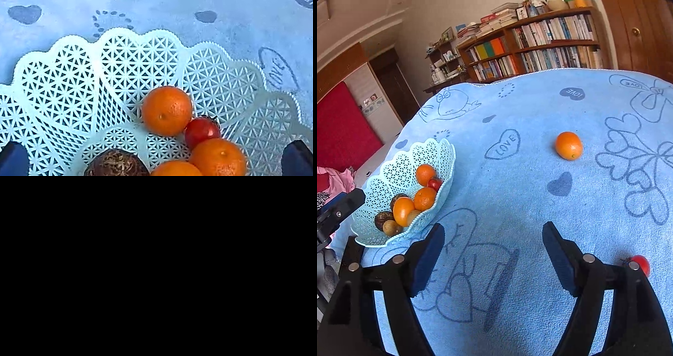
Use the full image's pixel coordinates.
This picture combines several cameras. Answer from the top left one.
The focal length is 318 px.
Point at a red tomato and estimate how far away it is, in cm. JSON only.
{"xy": [201, 131], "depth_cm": 22.4}
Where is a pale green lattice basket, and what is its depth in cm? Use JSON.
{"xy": [62, 89], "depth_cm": 24.0}
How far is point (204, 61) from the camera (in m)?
0.267
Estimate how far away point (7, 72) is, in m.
0.229
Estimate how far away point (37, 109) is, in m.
0.218
